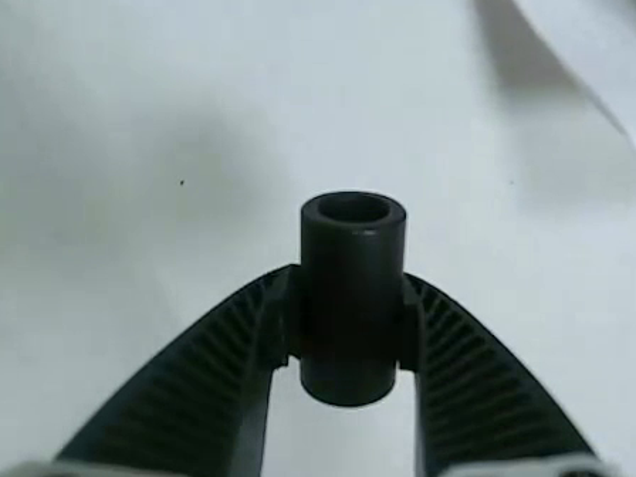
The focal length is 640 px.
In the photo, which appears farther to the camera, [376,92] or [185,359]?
[376,92]

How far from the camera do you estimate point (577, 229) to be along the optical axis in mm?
166

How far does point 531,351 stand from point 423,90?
80 mm

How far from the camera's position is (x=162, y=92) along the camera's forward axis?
6.26 inches

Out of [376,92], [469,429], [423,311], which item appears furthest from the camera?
[376,92]

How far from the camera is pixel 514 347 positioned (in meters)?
0.178

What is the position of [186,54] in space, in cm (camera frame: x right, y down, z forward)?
(-3.2, -4.5, 15.6)

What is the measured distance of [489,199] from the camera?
0.165 m

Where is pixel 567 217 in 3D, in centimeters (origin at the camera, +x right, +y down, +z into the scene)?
(6.6, -0.5, 16.5)

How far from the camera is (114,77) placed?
0.158m

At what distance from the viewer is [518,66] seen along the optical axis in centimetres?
15.3

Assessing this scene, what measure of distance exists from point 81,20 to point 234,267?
7.1 centimetres

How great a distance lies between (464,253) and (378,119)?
0.141ft

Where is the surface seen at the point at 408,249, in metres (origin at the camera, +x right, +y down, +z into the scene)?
(0.024, 0.003, 0.170)

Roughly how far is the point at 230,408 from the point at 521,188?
0.102 meters

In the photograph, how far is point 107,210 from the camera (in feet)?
0.556

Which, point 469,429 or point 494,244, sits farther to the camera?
point 494,244

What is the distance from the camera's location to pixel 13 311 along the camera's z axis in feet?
0.590

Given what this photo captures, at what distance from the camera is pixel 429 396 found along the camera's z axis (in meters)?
0.098

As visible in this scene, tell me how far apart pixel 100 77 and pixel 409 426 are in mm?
126

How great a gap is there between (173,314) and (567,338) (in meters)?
0.109

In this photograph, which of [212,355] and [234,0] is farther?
[234,0]

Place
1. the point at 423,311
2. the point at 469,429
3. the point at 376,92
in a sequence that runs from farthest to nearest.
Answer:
the point at 376,92, the point at 423,311, the point at 469,429
